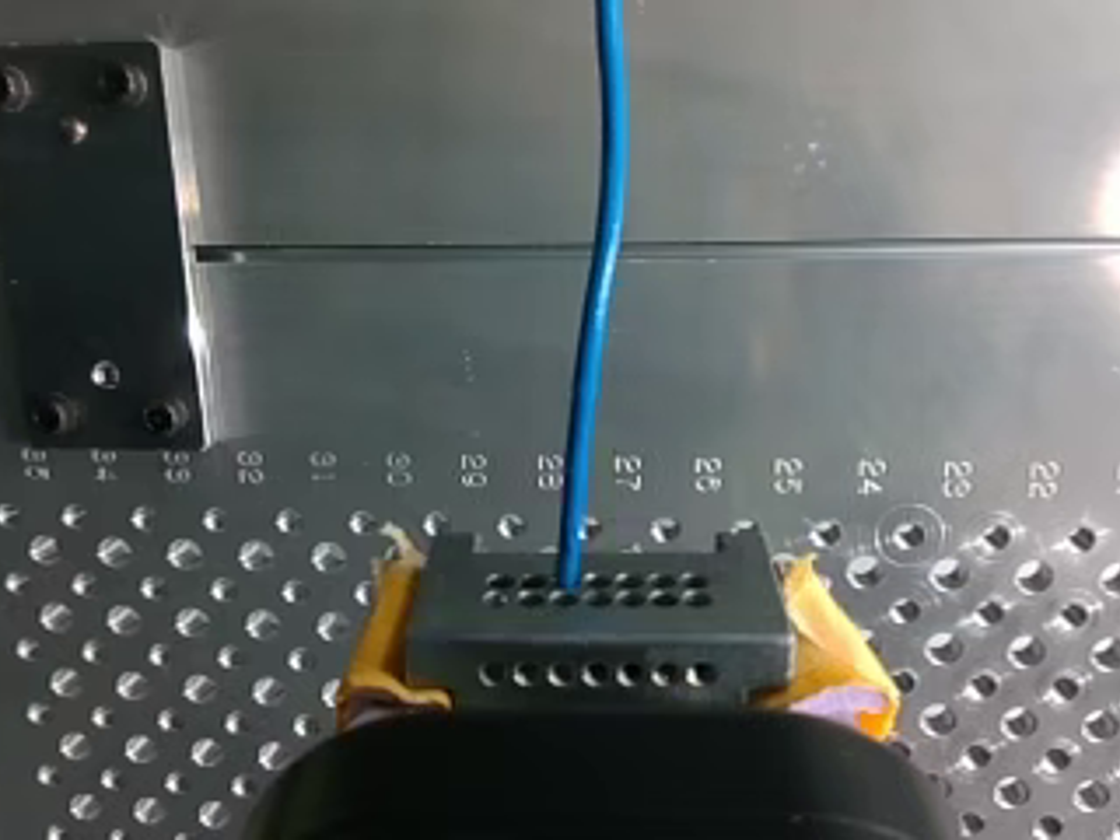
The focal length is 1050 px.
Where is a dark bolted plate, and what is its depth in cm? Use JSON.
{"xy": [96, 246], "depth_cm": 26.3}
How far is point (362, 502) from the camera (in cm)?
27.7
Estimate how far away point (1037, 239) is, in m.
0.24
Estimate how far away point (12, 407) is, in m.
0.28
